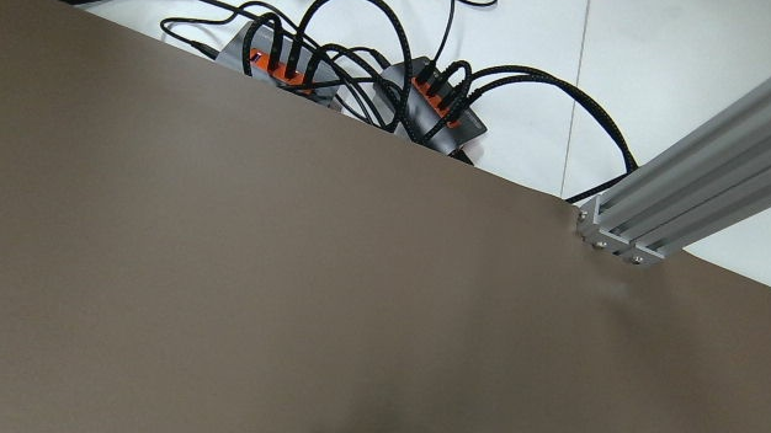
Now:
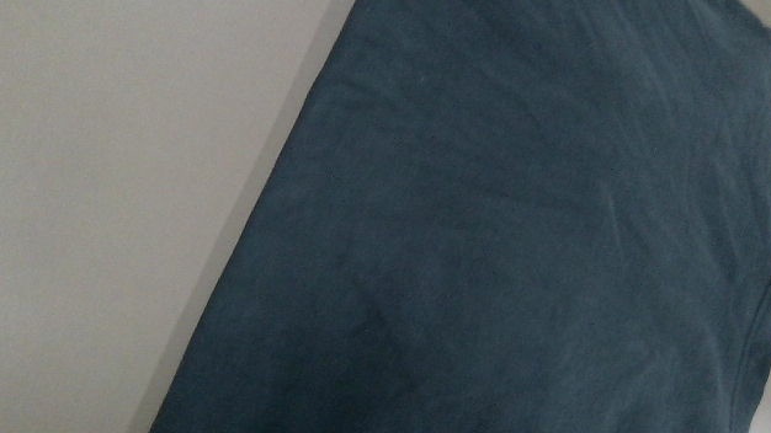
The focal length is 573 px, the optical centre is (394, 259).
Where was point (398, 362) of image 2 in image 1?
out of view
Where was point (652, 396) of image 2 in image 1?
out of view
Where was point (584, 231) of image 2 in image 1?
out of view
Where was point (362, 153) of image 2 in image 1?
out of view
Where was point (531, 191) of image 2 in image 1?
out of view
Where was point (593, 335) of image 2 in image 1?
out of view
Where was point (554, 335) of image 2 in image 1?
out of view
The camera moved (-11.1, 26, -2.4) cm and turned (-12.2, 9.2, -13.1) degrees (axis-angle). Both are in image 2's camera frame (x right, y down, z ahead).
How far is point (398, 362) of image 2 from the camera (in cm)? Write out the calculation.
Same point in image 1: out of view, so can't triangulate
Depth ~ 23.1 cm
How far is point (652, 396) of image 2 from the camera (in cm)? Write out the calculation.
Same point in image 1: out of view, so can't triangulate
Depth ~ 31.7 cm
